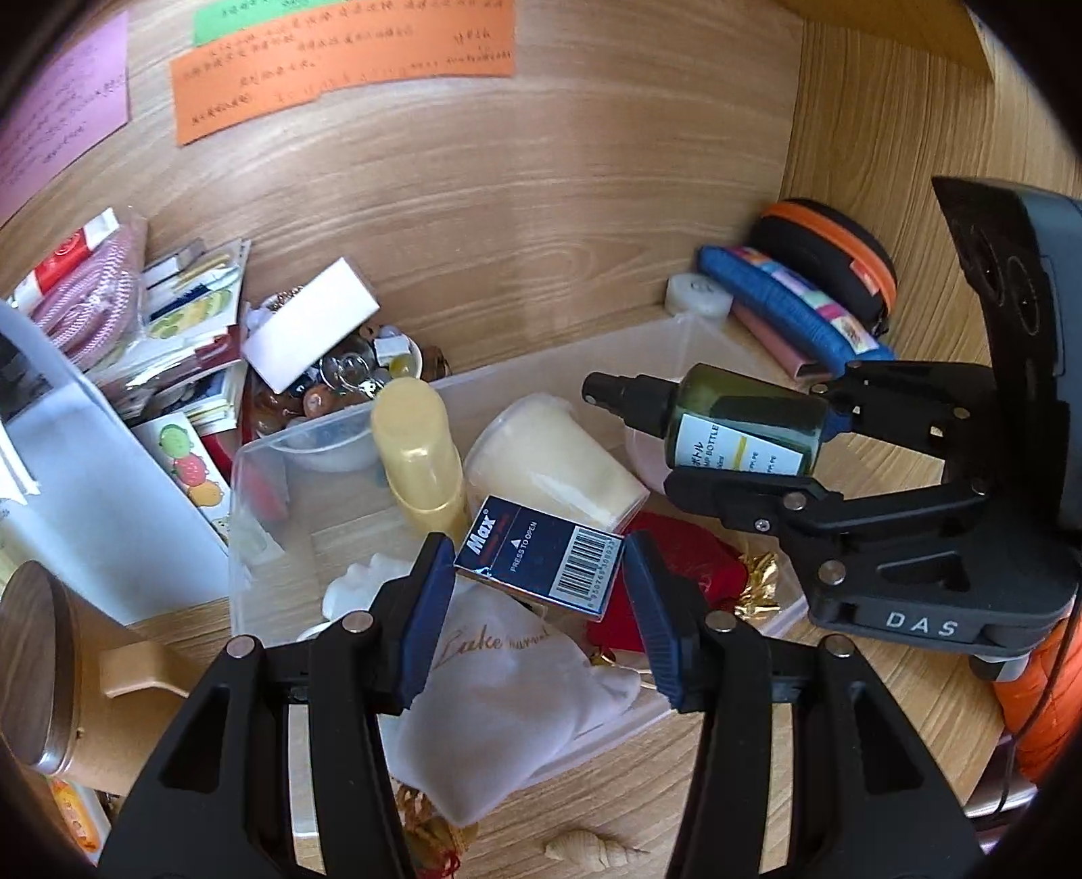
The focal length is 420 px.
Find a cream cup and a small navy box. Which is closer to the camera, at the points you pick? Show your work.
Cream cup: pixel (548, 467), depth ~ 16.8 cm
Small navy box: pixel (542, 565), depth ~ 11.7 cm
Comparison: 11.7 < 16.8
Closer: small navy box
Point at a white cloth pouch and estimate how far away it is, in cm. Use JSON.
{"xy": [514, 683], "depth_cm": 10.0}
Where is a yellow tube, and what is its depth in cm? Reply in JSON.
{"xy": [420, 454], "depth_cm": 11.7}
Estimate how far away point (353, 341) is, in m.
0.218
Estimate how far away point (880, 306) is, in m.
0.262
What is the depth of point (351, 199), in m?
0.204
